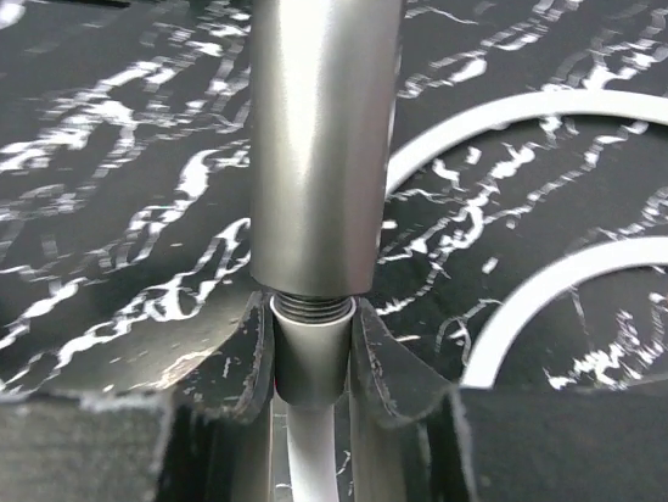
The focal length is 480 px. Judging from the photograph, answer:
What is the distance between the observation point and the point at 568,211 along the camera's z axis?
10.62 inches

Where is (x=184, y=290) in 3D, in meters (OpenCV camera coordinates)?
(-0.084, 0.022, 0.265)

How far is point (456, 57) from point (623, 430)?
319 mm

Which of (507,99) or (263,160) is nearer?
(263,160)

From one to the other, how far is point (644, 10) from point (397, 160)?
0.21m

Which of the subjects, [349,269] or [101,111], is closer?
[349,269]

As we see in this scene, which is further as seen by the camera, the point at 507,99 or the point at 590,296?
the point at 507,99

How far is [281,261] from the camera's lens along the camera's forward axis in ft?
0.36

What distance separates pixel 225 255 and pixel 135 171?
85mm

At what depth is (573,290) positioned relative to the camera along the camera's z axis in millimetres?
254

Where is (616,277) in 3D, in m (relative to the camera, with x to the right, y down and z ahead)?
(0.150, 0.014, 0.255)

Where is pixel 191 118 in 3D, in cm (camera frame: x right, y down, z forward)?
(-9.3, -8.6, 30.7)

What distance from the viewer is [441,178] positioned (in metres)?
0.28

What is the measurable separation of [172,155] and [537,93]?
0.23 m

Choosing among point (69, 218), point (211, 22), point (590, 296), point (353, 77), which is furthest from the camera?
point (211, 22)

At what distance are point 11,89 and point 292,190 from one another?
1.069 feet

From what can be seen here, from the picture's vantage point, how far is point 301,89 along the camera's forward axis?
9.5cm

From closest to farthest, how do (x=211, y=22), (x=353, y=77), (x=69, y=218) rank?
(x=353, y=77) → (x=69, y=218) → (x=211, y=22)

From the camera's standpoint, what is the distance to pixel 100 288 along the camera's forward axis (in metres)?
0.27

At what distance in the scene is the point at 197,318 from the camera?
25.9 cm

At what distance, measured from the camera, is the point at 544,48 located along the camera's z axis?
31.1 centimetres

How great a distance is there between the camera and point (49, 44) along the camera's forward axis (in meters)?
0.34

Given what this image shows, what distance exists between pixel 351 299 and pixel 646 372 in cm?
19.3
